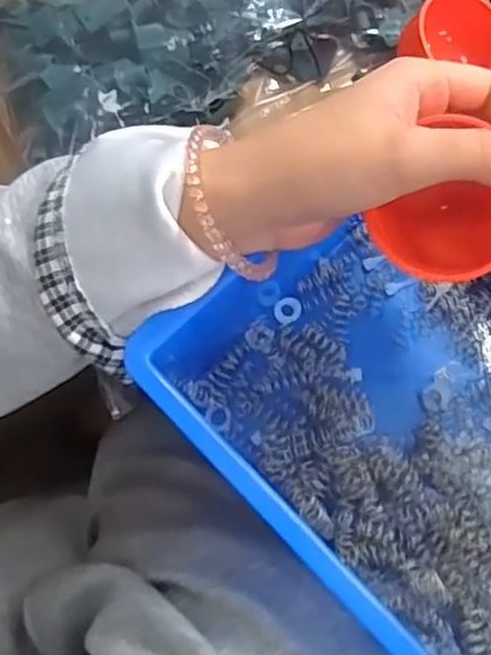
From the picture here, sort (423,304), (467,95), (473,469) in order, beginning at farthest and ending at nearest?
(423,304), (473,469), (467,95)

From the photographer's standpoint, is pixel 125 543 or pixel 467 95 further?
pixel 125 543

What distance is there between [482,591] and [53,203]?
0.246 m

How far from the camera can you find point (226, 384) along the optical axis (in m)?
0.344

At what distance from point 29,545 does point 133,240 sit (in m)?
0.325

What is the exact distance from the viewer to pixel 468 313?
35.0cm

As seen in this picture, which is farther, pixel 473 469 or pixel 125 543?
pixel 125 543

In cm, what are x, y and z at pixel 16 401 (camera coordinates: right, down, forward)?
(-10.6, 3.2, 33.7)

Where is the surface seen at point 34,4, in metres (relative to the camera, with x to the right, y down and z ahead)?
(-0.123, -0.190, 0.376)

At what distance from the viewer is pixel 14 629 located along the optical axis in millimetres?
471

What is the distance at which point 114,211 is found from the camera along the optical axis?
255 mm

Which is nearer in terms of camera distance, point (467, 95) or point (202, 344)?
point (467, 95)

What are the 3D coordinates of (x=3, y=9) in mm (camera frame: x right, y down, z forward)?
(-143, -191, 385)

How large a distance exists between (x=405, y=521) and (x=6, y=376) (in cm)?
19.2

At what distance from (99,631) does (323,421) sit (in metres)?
0.141

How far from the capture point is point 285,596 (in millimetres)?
304

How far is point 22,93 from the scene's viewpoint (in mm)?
363

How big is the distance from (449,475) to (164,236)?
0.583 feet

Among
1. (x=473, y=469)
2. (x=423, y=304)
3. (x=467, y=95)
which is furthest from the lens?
(x=423, y=304)

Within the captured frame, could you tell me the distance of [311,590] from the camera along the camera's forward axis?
1.008ft

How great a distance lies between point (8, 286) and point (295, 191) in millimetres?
132

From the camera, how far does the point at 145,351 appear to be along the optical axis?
27.7 centimetres

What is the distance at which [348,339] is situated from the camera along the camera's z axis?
1.145ft
